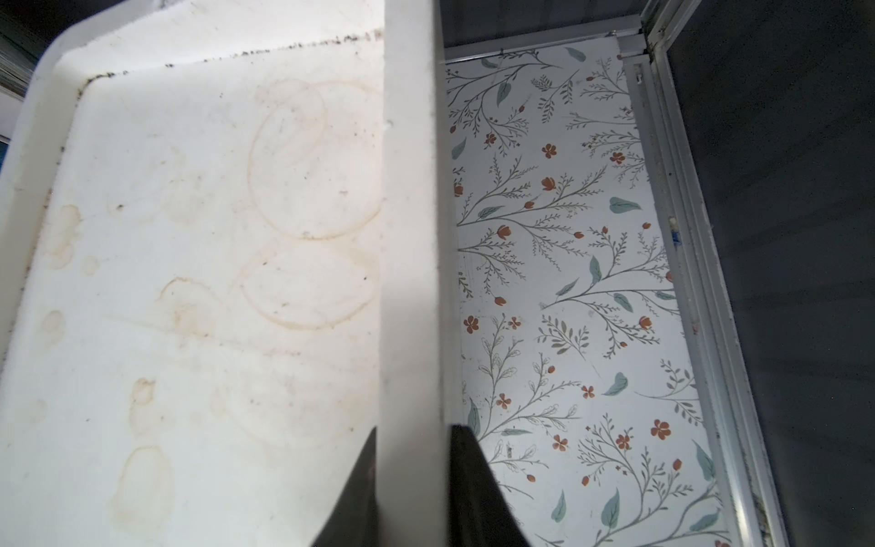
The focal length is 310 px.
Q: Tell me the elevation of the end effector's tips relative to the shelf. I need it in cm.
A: 23.9
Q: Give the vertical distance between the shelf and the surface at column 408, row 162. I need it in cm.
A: 26.9
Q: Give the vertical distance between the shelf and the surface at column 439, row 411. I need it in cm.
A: 26.9
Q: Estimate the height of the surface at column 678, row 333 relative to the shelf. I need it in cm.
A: 0.0
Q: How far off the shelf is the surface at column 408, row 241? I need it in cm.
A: 26.9
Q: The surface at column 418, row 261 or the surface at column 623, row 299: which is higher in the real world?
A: surface at column 418, row 261
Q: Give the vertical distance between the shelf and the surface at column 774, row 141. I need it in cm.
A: 4.8
